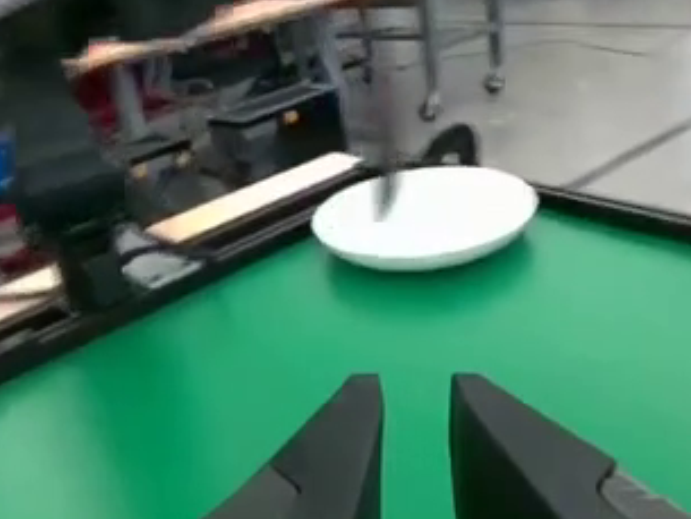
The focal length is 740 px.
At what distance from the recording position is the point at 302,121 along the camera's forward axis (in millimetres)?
2650

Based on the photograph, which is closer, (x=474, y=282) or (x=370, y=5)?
(x=474, y=282)

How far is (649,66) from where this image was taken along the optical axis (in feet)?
13.020

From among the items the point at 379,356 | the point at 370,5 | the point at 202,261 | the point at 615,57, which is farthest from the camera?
the point at 615,57

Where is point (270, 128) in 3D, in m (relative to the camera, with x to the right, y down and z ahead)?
(-0.263, -0.464, 2.603)

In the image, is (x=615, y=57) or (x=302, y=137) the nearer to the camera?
(x=302, y=137)

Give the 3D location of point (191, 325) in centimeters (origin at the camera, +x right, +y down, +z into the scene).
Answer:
(-12.2, 5.2, 58.2)

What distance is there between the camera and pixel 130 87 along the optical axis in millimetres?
3031

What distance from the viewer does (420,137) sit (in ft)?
11.320

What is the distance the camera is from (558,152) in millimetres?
3027

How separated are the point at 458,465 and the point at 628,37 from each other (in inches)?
198.35

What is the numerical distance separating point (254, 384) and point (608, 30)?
196.73 inches

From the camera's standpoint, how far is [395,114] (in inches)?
145.57

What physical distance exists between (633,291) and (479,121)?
313.5cm

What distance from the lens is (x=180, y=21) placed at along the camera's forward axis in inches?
7.97

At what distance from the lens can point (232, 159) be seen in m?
2.635

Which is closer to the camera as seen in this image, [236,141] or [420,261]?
[420,261]

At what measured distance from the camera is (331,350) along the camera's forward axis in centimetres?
52.0

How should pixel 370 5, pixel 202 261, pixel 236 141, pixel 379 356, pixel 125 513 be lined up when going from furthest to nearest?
1. pixel 370 5
2. pixel 236 141
3. pixel 202 261
4. pixel 379 356
5. pixel 125 513

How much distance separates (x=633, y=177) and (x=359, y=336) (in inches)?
96.01

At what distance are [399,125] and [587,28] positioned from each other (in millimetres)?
2072

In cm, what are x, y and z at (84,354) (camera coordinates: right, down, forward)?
(-20.2, 7.4, 56.7)
